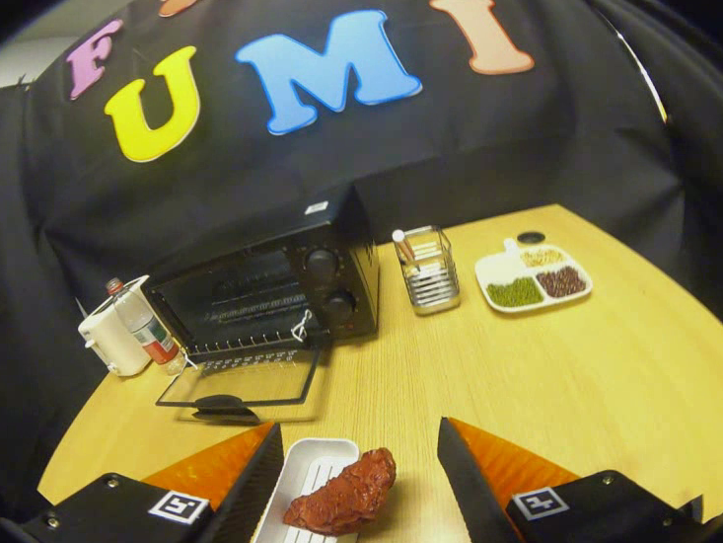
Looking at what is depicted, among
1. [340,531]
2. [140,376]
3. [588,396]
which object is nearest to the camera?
[340,531]

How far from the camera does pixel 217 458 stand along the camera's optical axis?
9.6 centimetres

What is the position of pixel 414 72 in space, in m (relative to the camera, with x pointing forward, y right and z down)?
(0.550, 0.114, -0.489)

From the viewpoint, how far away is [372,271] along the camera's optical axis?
1.653 feet

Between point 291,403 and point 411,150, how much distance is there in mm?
593

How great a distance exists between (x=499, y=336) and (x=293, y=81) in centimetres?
68.3

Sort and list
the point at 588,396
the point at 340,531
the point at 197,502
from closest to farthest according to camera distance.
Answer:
1. the point at 197,502
2. the point at 340,531
3. the point at 588,396

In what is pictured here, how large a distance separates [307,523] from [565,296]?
41.2 centimetres

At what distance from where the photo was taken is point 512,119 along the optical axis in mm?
576

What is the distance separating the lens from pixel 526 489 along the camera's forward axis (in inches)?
2.76

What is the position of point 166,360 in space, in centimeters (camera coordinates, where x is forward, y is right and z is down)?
(48.6, -36.5, 18.1)

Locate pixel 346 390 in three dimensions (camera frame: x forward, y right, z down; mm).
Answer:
(354, -18, 161)

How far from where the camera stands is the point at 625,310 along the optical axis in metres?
0.301

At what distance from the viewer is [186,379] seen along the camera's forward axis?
1.483ft

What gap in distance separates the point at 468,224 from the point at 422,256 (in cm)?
31.3

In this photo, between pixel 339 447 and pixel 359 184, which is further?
pixel 359 184

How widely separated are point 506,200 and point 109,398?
1049mm

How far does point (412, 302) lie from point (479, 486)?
381mm

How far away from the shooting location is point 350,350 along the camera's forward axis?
426mm

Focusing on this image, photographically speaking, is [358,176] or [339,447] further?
[358,176]

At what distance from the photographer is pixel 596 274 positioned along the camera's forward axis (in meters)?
0.389

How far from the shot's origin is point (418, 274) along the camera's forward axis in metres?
0.453

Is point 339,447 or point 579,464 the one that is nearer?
point 579,464
